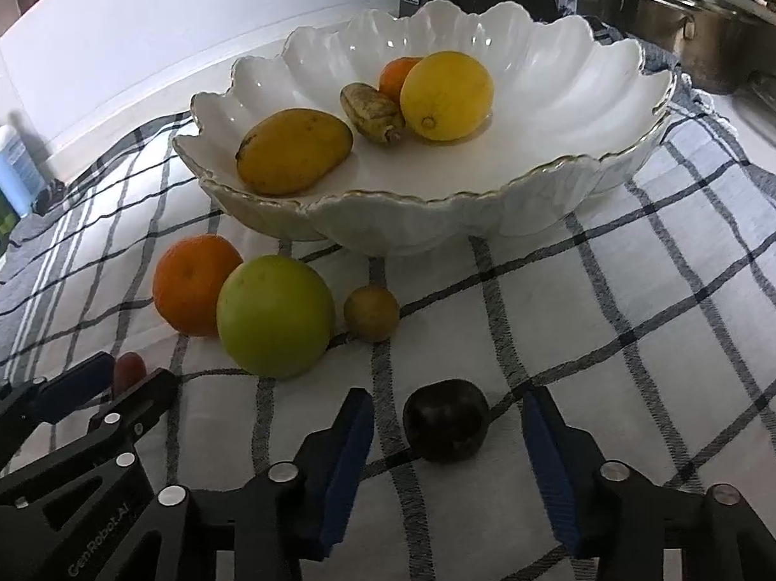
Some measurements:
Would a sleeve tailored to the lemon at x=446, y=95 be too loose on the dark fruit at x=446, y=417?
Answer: Yes.
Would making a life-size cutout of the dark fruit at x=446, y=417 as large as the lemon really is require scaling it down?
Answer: No.
